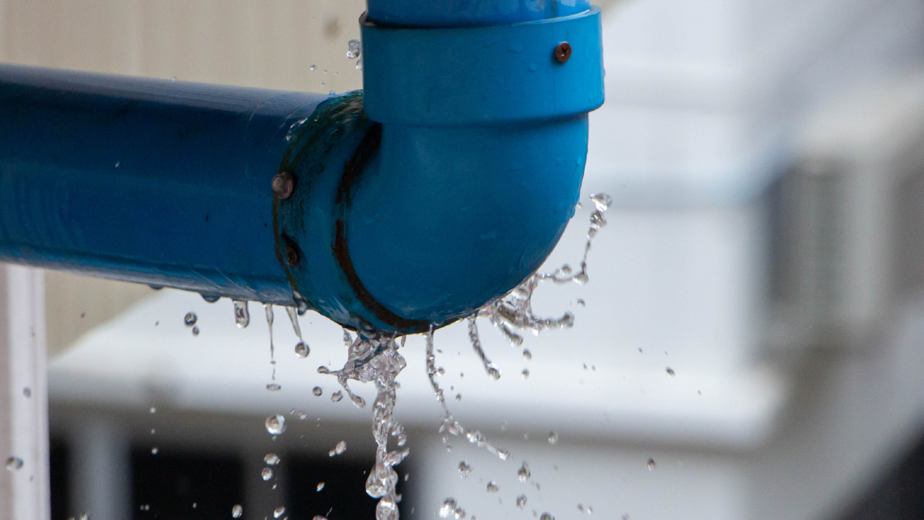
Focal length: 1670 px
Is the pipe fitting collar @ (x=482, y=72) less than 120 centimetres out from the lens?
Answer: Yes.
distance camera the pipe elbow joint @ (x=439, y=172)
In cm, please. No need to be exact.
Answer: 60
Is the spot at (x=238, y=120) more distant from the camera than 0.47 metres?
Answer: Yes.
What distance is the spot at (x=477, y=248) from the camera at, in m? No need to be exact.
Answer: 0.61
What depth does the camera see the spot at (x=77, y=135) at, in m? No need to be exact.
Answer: 0.65
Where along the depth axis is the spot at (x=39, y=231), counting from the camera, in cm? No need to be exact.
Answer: 66
